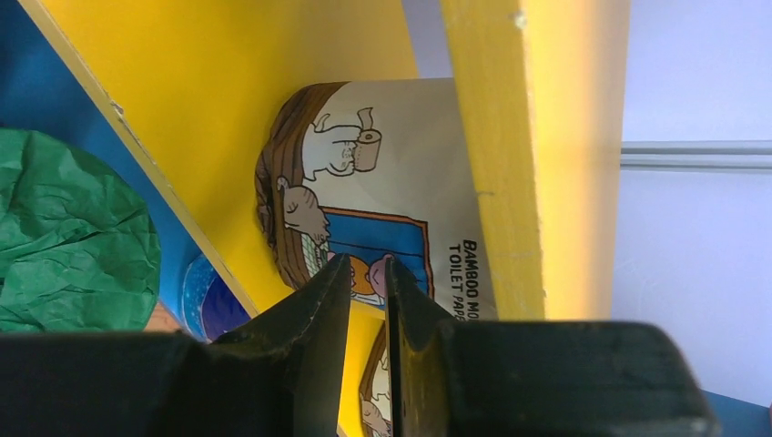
Measured sideways from the fingers, the position of the cream-wrapped roll is 0.2 inches to the right.
Along where the gripper points, the separation between its tips and the cream-wrapped roll is 0.7 inches.
